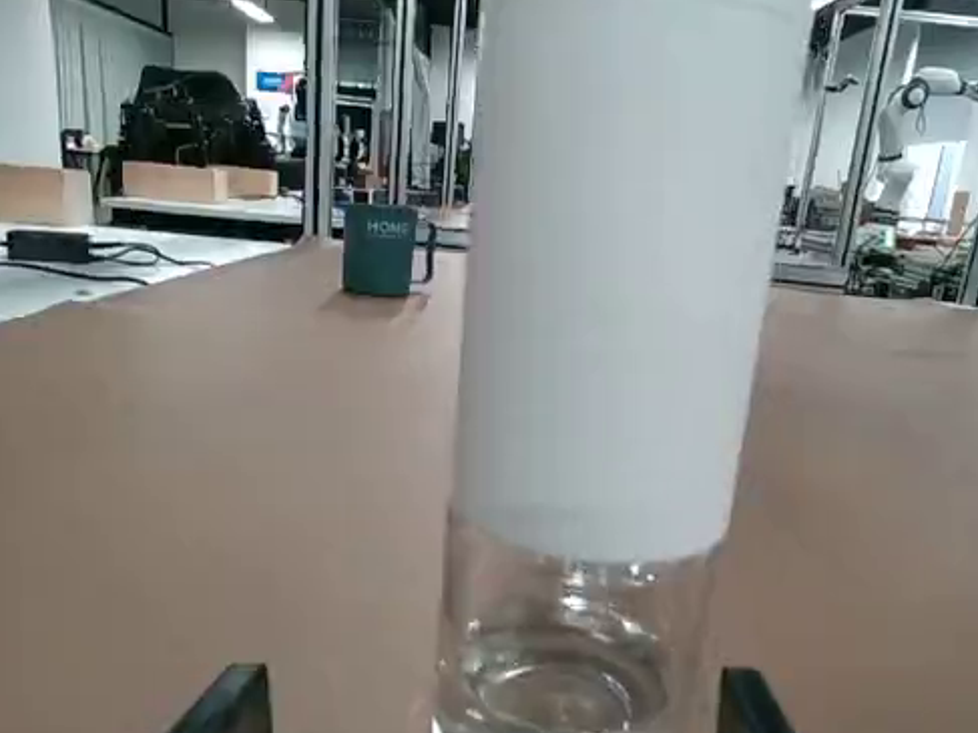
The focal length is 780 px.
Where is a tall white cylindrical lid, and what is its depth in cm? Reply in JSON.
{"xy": [639, 83], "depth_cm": 11.8}
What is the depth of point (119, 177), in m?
2.15
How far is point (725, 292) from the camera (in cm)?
13.2
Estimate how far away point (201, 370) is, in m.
0.50
